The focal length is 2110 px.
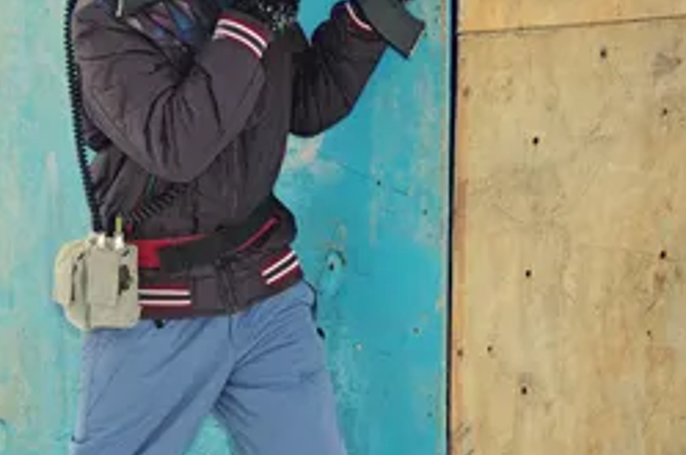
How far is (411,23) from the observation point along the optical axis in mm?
3783

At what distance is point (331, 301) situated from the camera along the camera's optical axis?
165 inches

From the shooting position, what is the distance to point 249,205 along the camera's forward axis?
3.88 metres

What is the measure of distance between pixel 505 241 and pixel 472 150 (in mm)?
210

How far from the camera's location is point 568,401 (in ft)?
14.2

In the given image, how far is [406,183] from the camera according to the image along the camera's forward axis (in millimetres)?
4064

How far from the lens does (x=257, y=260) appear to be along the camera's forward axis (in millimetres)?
3895

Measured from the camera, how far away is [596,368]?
4.36 m

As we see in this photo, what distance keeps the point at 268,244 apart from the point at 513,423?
25.9 inches

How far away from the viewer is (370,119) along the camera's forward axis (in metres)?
4.08

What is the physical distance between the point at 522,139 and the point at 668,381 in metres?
0.72

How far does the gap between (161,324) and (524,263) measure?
0.77 meters

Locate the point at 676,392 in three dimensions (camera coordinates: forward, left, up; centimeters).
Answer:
(455, -71, -35)

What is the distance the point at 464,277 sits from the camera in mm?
4054

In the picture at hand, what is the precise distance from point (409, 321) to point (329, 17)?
61cm

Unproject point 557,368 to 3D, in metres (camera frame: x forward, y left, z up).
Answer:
(4.28, -0.43, -0.28)

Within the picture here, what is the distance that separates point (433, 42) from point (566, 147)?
1.34 ft

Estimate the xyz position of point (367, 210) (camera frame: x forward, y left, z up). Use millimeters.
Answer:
(4119, -48, 32)
